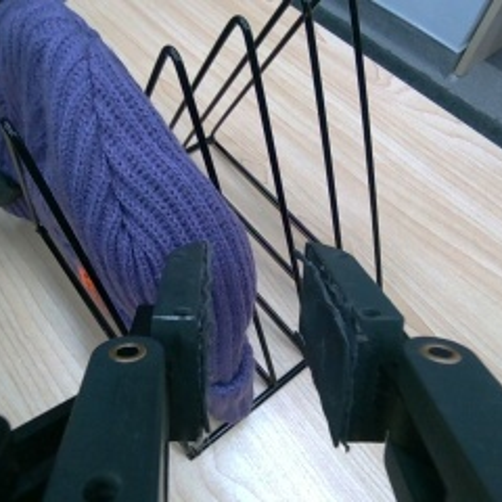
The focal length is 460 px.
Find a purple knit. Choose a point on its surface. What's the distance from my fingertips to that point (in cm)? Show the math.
Where the fingertips would meet: at (252, 277), depth ≈ 11.2 cm
Purple knit: at (139, 199), depth ≈ 15.8 cm
Forward = object depth - fingertip depth = 15.8 - 11.2 = 4.6 cm
Right of the fingertips ≈ -3.6 cm
Down from the fingertips ≈ -2.4 cm
Distance = √(forward² + right² + down²) = √(4.6² + (-3.6)² + (-2.4)²) = 6.3 cm
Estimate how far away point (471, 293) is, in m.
0.314
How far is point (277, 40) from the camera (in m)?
0.455
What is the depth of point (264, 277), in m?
0.317
